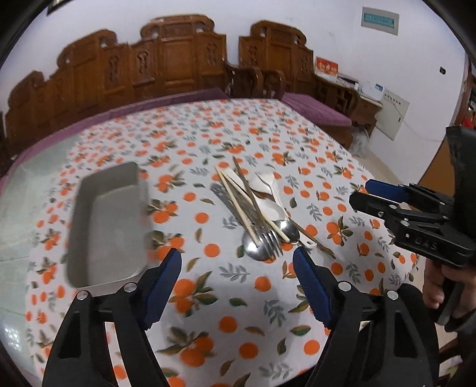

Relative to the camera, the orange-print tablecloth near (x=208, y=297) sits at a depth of 7.7in.
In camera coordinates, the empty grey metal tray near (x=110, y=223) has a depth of 9.6in.
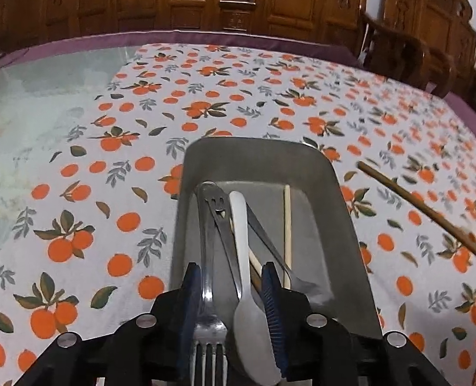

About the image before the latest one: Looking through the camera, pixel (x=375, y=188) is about 7.0in away.
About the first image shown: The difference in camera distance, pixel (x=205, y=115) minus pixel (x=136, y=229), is 11.5in.
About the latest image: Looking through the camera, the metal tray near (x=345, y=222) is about 7.2in away.
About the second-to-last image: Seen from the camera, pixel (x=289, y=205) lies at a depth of 12.0in.
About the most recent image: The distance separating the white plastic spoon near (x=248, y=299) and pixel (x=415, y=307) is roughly 6.3in.
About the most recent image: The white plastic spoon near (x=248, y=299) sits 6.7in from the camera.
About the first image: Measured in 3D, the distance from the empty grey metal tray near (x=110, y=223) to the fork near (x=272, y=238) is 10.2in.
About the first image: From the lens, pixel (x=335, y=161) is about 16.6in away.
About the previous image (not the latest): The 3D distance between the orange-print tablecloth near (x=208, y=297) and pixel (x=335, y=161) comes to 16.9in.
